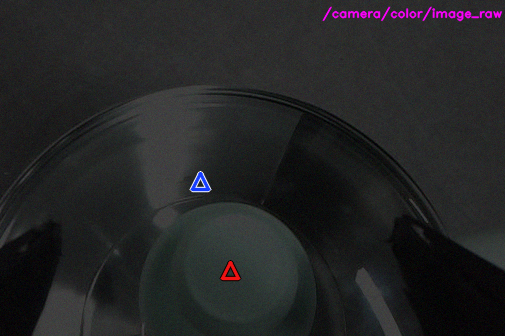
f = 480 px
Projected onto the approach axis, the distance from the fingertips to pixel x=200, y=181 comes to 8.1 cm.
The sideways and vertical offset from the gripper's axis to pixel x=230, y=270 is 0.0 cm left and 0.3 cm down.
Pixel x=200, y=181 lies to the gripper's left.
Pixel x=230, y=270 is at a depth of 11.4 cm.
